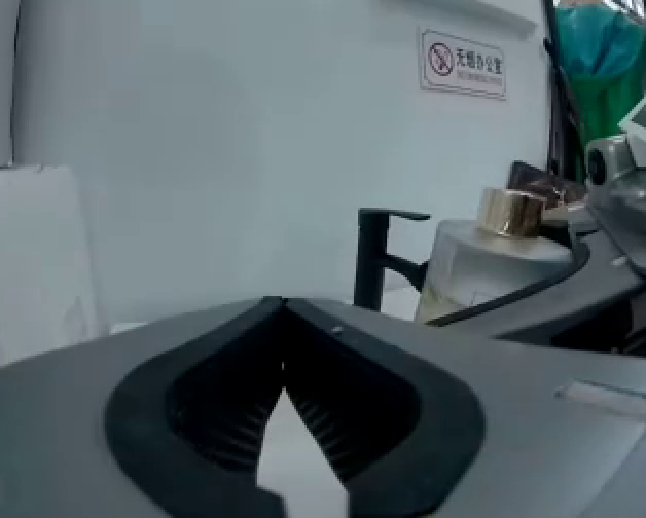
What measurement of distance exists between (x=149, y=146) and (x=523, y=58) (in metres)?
0.79

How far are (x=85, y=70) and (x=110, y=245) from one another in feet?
0.78

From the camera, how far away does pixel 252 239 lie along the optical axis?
445 mm

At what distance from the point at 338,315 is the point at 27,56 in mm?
468

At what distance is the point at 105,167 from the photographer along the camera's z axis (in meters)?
0.33

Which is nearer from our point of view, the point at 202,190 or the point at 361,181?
the point at 202,190

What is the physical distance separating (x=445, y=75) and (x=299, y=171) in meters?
0.34

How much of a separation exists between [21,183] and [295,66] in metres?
0.37

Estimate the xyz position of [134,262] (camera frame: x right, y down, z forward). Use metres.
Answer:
(-0.253, 0.017, 0.387)

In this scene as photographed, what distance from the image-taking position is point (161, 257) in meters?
0.40

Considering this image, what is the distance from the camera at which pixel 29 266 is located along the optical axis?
21.4 centimetres

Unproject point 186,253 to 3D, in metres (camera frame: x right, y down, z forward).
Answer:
(-0.187, 0.000, 0.413)

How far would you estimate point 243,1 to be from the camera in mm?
317

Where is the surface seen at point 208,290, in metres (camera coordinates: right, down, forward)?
(-0.162, 0.051, 0.444)

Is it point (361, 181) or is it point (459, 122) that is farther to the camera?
point (459, 122)

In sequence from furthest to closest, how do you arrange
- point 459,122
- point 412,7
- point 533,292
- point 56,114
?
point 459,122
point 412,7
point 56,114
point 533,292

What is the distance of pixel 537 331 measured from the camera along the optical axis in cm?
10.0

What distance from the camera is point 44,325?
0.24m

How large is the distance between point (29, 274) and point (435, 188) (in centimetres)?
59.7

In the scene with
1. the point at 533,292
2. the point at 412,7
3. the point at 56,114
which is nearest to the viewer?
the point at 533,292

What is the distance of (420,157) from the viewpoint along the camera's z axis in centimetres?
52.5

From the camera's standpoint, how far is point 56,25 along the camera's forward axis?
228 millimetres

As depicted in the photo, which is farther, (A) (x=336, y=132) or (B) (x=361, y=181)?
(B) (x=361, y=181)
